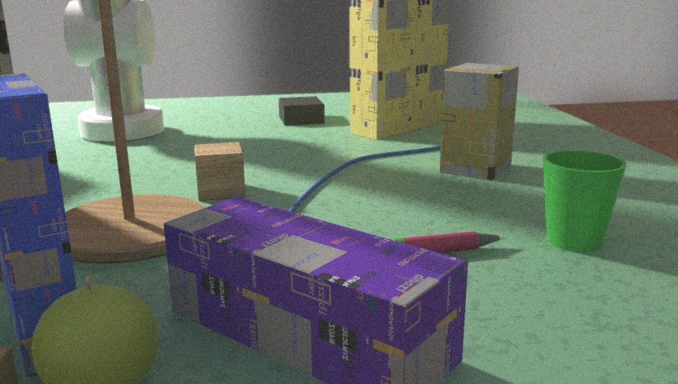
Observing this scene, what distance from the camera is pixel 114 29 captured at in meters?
0.931

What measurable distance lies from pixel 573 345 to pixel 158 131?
2.430 ft

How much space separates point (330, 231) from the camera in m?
0.446

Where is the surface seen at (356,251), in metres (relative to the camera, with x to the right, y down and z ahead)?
(0.011, 0.038, 0.414)

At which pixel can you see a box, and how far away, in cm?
(478, 120), 77.0 cm

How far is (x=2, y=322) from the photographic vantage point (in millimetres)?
476

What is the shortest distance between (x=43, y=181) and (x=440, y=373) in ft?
0.858

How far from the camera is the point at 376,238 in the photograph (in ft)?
1.426

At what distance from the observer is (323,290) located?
38.2 centimetres

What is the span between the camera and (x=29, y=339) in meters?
0.404

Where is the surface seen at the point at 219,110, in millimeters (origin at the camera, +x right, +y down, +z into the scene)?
(-217, -149, 1194)

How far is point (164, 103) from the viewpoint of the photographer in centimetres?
125.6

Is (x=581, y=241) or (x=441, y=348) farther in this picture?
(x=581, y=241)

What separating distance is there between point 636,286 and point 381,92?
0.519 meters

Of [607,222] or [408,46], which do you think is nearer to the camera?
[607,222]

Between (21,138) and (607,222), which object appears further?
(607,222)

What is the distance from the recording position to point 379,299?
0.357 m

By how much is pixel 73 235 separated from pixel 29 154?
23.5 centimetres
